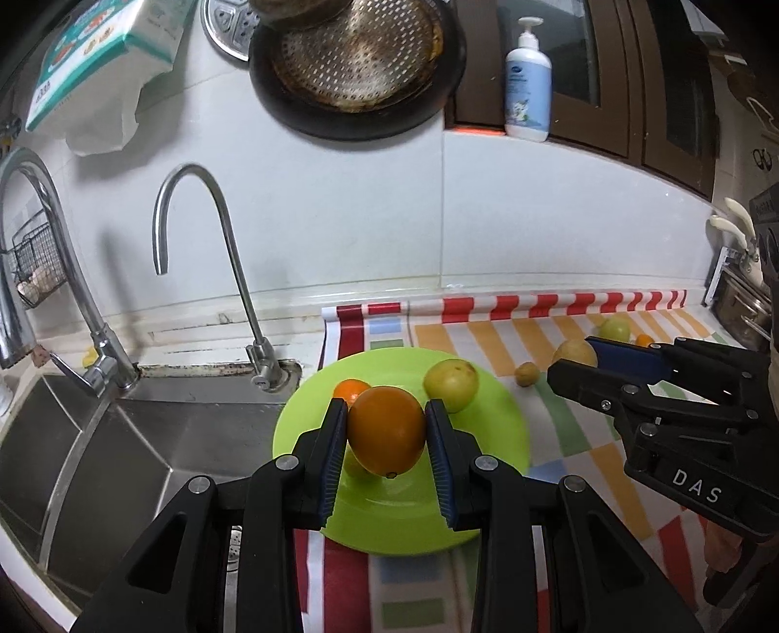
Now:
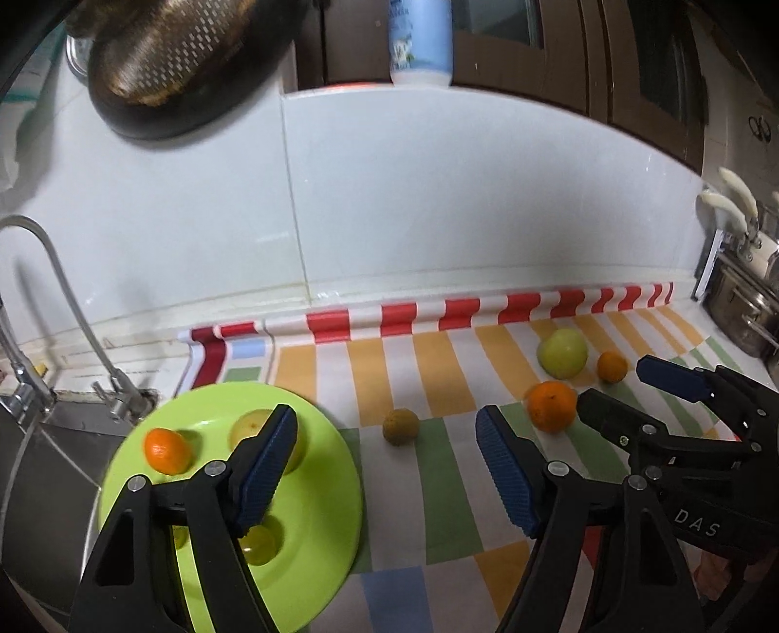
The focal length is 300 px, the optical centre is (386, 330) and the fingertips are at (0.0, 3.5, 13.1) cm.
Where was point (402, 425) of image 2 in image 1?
[529, 374]
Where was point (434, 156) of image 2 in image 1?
[537, 192]
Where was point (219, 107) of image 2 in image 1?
[397, 127]
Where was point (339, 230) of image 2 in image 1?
[471, 238]
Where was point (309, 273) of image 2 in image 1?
[444, 268]
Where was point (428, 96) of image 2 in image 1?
[536, 149]
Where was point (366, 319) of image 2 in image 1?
[485, 305]
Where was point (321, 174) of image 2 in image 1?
[465, 196]
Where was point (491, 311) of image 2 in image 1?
[562, 305]
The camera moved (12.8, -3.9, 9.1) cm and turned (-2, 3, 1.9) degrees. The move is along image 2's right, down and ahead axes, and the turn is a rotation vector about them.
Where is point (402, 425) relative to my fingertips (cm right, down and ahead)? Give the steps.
In image 1: (529, 374)
Lens distortion: too large to triangulate
Depth ≈ 20.7 cm
Right of the camera ≈ 1.2 cm
Down from the camera ≈ 6.8 cm
Offset = (right, down, depth) − fingertips = (1.2, 6.8, 20.7) − (0.0, 3.5, 13.1) = (1.2, 3.3, 7.6) cm
Between the fingers? no
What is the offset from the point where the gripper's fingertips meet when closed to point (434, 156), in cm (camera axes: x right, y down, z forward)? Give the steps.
In image 1: (537, 192)
Lens distortion: too large to triangulate
Depth ≈ 23.2 cm
Right of the camera ≈ 4.2 cm
Down from the camera ≈ -15.6 cm
Offset = (right, down, depth) − fingertips = (4.2, -15.6, 23.2) − (0.0, 3.5, 13.1) = (4.2, -19.1, 10.1) cm
Between the fingers? no
